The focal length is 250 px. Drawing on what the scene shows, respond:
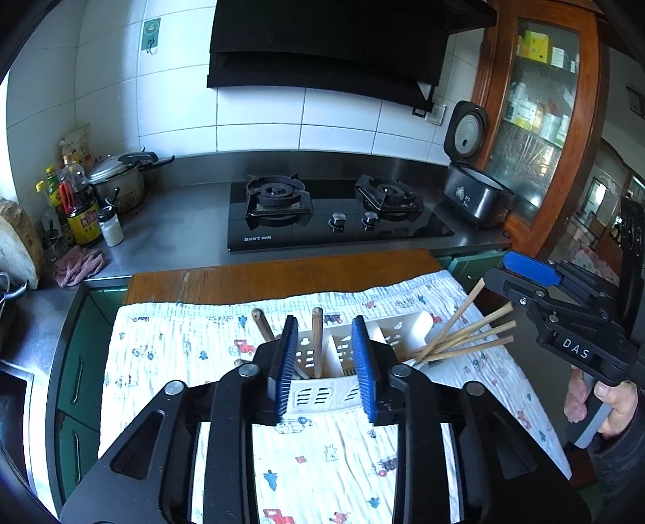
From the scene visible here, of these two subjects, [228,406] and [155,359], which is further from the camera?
[155,359]

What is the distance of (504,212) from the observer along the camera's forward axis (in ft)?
2.815

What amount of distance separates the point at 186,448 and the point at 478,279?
1.078 meters

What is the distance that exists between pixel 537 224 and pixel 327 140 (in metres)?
0.975

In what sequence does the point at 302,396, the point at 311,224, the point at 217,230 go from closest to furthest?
1. the point at 302,396
2. the point at 217,230
3. the point at 311,224

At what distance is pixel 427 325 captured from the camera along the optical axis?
298 mm

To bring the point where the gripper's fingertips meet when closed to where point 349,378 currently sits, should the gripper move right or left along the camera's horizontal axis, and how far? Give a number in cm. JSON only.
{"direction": "right", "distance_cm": 2.4}

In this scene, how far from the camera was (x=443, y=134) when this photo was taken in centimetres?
103.8

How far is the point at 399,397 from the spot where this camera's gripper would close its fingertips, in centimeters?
6.3

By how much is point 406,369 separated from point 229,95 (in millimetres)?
966

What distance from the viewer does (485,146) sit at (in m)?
0.951

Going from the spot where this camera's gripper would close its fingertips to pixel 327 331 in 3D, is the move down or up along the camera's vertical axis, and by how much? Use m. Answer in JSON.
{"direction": "down", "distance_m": 0.045}

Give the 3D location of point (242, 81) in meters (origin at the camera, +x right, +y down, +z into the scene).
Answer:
(-0.278, -0.601, 0.641)

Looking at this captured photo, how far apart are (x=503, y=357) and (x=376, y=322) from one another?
36.7 cm

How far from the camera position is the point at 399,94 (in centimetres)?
80.7

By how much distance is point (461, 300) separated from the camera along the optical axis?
524 mm

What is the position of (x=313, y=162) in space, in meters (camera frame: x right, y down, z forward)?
(-0.049, -0.399, 0.957)

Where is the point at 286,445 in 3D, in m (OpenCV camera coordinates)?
(-0.053, 0.250, 0.265)

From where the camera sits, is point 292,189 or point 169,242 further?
point 292,189

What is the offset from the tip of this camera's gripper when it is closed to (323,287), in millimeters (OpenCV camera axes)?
(-3, 21, 386)

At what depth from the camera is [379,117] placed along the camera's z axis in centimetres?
92.0

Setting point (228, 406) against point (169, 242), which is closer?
point (228, 406)

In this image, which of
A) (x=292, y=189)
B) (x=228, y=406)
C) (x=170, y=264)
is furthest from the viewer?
(x=292, y=189)

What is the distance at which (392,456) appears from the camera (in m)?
0.259

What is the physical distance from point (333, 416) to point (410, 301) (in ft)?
0.975

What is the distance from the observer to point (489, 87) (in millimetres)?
799

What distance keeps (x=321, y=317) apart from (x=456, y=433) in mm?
103
